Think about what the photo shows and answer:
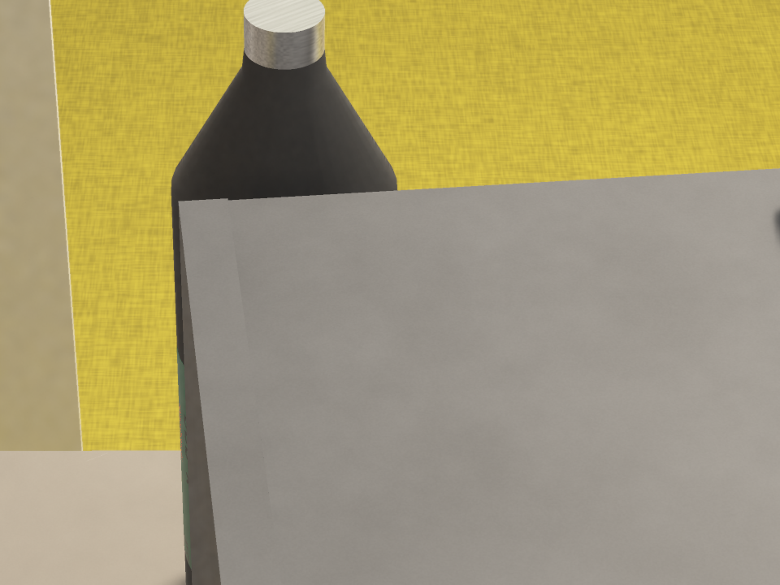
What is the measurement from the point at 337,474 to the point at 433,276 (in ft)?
0.351

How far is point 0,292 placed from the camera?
1.950m

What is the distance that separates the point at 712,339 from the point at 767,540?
97 millimetres

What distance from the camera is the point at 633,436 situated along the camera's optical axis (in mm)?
755

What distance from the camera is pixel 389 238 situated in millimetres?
835

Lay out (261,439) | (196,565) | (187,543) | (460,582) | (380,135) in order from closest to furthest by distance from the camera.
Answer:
(460,582) < (261,439) < (196,565) < (187,543) < (380,135)

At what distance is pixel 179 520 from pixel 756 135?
76.06 inches

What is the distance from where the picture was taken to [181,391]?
3.145 feet

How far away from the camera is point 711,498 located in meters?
0.733

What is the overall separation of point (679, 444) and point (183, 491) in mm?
309

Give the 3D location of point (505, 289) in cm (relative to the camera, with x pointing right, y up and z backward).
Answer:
(4.0, 0.1, -81.3)

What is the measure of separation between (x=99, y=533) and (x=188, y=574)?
0.082 m

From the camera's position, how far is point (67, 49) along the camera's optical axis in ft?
9.954

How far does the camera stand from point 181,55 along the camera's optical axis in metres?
3.031

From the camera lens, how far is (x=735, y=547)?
2.350 feet

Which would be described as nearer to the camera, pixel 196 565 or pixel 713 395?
pixel 713 395

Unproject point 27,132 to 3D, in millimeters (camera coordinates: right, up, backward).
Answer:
(-287, 127, -1854)

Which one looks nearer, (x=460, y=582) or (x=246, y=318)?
(x=460, y=582)

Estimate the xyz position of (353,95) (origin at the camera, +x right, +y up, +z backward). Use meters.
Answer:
(-0.047, 0.249, -2.968)

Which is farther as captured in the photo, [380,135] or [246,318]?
[380,135]

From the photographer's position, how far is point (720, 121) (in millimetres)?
2945

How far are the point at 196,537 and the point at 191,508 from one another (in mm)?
35

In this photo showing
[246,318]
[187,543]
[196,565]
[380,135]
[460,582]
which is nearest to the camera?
[460,582]
